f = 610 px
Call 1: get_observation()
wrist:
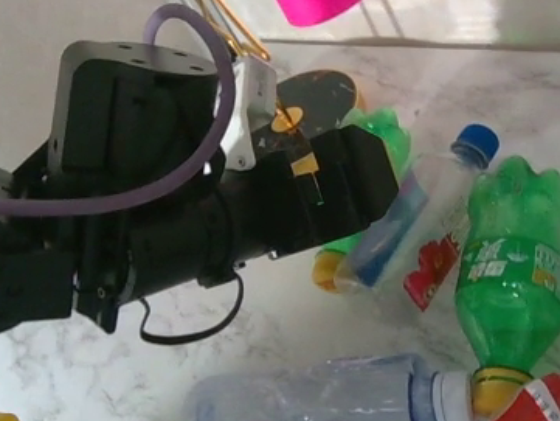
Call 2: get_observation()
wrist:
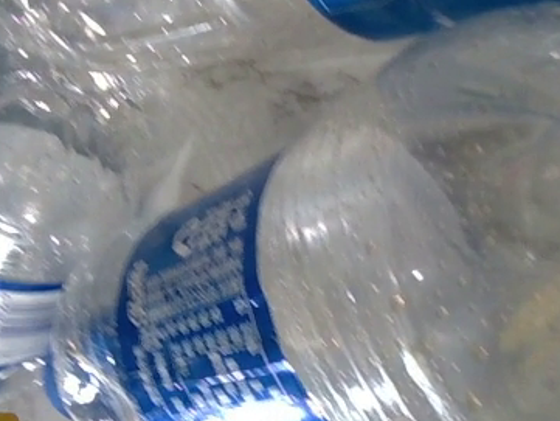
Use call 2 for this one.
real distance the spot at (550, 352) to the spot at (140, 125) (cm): 14
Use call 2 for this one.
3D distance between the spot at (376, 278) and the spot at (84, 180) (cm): 10
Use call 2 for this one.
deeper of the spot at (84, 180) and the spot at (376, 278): spot at (84, 180)
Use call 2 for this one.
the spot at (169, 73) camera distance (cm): 17
